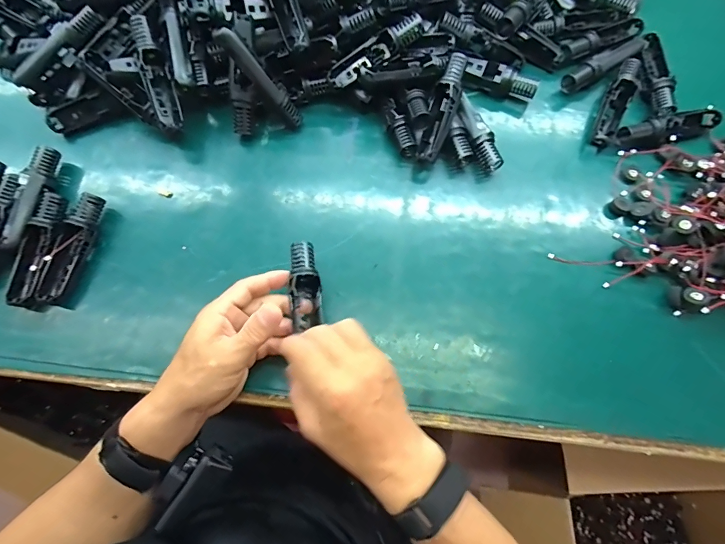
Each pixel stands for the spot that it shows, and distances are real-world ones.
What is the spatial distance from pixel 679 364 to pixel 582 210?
18.8 cm

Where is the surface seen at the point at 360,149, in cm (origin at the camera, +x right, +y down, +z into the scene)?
(-0.3, -15.1, 46.0)

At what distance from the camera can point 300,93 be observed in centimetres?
46.4

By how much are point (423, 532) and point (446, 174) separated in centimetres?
36.8

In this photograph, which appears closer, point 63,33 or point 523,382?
point 523,382

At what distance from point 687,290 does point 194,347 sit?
0.486 meters

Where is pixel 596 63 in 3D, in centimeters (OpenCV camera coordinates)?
(28.8, -25.7, 46.0)

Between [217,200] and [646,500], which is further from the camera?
[646,500]

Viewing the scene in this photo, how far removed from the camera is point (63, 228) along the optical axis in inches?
15.38

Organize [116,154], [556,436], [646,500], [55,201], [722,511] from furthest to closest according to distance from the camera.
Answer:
1. [646,500]
2. [722,511]
3. [116,154]
4. [55,201]
5. [556,436]

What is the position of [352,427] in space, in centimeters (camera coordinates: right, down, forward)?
(-0.7, 11.6, 27.7)

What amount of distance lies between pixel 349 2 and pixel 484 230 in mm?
306

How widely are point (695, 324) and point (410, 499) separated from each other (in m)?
0.354

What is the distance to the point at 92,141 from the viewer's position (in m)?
0.460

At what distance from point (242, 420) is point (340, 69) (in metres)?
0.479

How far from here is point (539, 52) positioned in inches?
18.95

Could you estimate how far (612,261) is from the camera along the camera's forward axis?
409 mm

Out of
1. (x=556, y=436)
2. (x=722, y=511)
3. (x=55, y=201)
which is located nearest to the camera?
(x=556, y=436)

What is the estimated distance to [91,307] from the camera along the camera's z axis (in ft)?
1.316

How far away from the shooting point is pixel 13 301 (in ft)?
1.253

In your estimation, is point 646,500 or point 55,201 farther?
point 646,500

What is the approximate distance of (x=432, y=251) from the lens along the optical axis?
419 mm

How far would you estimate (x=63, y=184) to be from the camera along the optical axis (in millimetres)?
449
